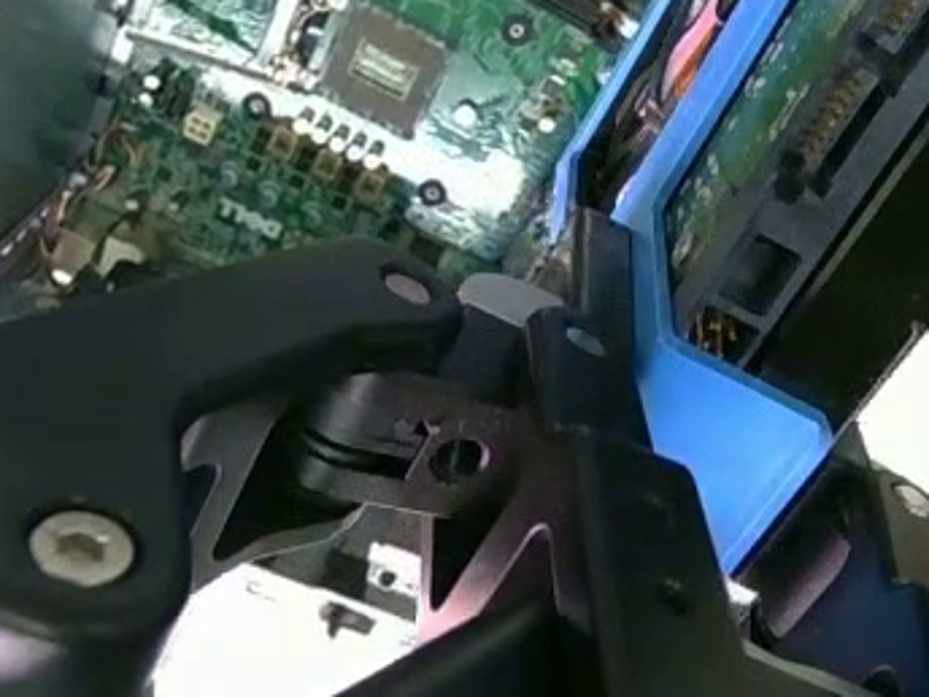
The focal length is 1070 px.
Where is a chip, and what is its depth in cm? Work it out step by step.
Location: (384, 63)
Edges: (333, 45), (433, 92)
Size in the image = sqrt((433 - 333)^2 + (92 - 45)^2) = 110 px
Physical size ≈ 4.1 cm
Depth = focal length * physical size / size in the image = 1070 * 4.1 / 110 = 39.9 cm
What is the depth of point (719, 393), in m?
0.126
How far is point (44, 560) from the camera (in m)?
0.064
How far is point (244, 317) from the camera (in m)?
0.093
